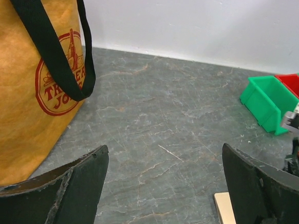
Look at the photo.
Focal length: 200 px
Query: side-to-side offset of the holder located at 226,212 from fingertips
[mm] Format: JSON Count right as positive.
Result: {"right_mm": 116}
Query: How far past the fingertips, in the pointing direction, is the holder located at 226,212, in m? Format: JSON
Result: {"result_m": 0.038}
